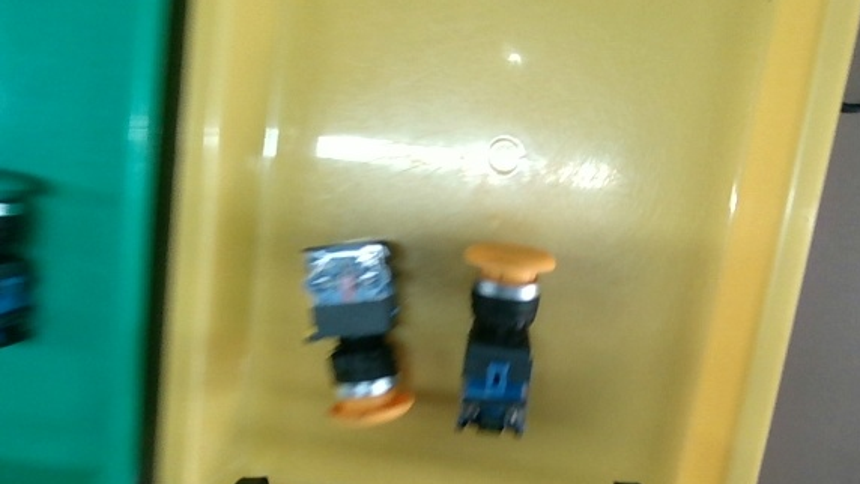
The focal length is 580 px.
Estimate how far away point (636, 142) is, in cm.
26.5
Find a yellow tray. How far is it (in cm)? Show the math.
Pixel: (659, 60)
Opposite edges: (175, 220), (803, 267)
Apparent size = √((803 − 175)² + (267 − 220)²) = 630 px
Actual size ≈ 26.8 cm
Depth = focal length × actual size ÷ apparent size = 580 × 26.8 ÷ 630 = 24.7 cm
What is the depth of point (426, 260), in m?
0.273
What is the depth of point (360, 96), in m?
0.262
